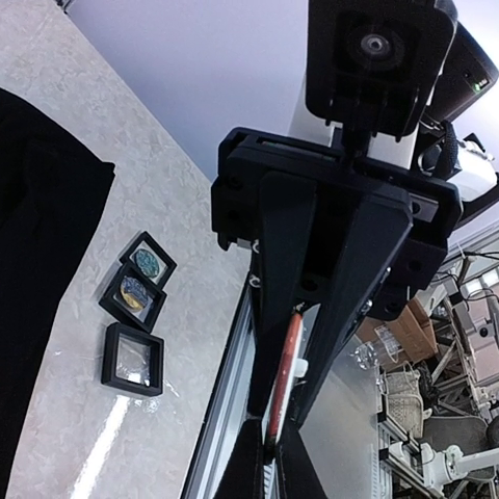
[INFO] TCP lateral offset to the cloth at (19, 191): 26.8cm to the left
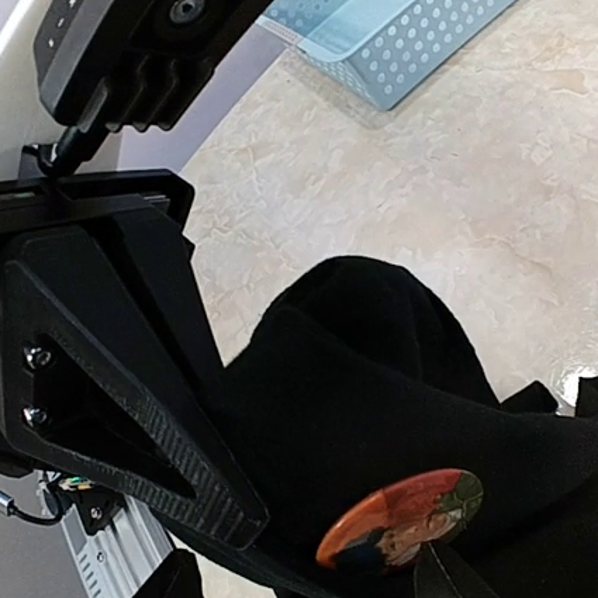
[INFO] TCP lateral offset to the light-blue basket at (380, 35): 6.5cm to the right
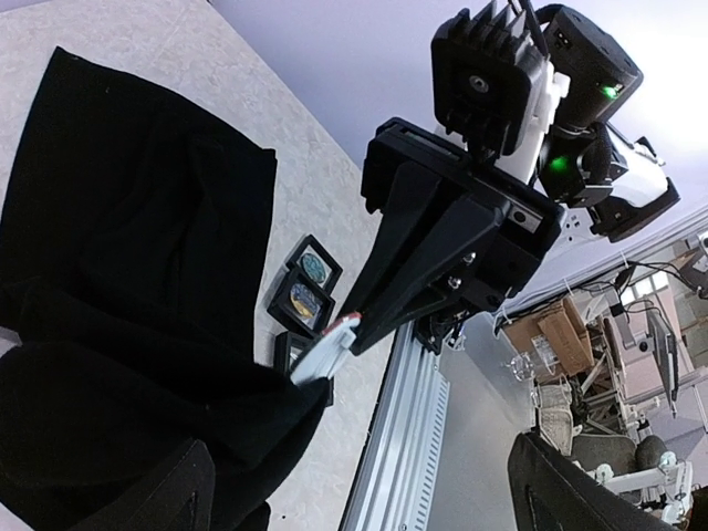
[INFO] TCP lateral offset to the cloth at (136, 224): 20.4cm to the left
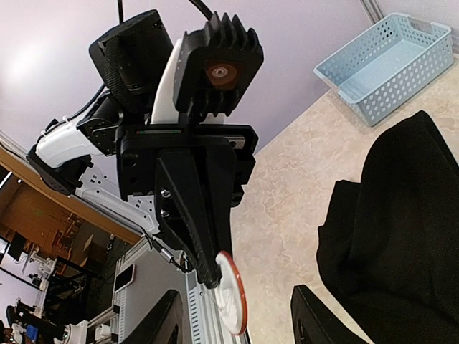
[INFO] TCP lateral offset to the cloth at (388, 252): 19.7cm to the right
